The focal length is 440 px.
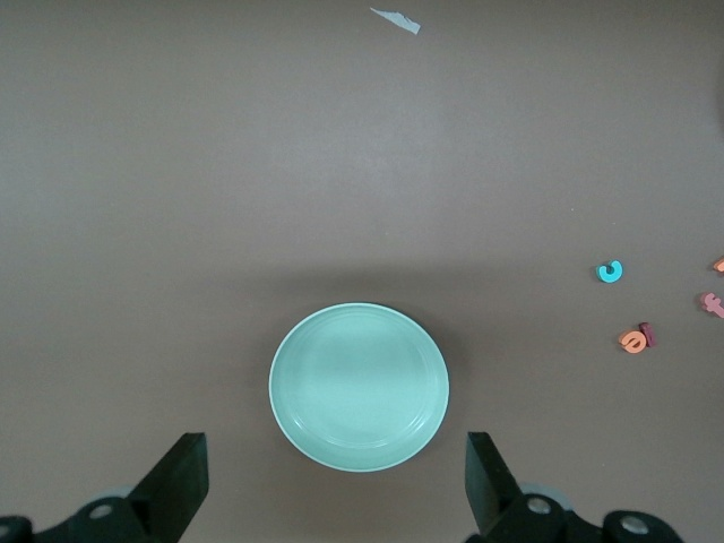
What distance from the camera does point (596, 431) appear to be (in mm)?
507

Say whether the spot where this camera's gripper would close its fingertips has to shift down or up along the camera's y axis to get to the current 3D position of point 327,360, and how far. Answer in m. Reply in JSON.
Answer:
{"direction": "down", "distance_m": 0.033}

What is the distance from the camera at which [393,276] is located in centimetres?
48.4

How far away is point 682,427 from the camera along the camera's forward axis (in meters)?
0.502

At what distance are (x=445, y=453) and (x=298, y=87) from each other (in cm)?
44.1

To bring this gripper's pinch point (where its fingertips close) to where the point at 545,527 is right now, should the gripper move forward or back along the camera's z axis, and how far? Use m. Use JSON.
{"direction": "back", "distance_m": 0.068}

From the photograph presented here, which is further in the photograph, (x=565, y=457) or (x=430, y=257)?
(x=565, y=457)

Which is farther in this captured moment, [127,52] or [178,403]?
[178,403]

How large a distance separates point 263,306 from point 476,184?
0.269m

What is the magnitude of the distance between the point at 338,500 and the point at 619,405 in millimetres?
349

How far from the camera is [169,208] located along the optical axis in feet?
1.570

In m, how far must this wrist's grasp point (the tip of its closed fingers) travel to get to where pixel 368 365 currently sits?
0.336

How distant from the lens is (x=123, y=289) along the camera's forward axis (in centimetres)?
49.5

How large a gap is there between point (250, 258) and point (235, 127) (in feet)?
0.461

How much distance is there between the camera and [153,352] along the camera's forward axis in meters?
0.506

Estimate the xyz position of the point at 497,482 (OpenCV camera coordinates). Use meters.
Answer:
(0.035, 0.055, 0.116)

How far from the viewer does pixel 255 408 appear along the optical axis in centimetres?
51.4

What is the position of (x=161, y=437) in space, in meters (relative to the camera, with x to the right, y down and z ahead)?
(-0.245, 0.193, 0.523)

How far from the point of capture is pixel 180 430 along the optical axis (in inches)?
20.49

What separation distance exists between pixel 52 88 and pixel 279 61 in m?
0.245

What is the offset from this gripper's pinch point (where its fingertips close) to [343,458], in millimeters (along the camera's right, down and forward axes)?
(-15, 146, 336)

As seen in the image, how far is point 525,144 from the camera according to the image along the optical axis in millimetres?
457

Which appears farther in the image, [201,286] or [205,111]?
[201,286]

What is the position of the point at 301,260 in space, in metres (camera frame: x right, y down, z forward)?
(-0.070, -0.017, 0.484)

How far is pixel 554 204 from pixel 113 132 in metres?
0.479
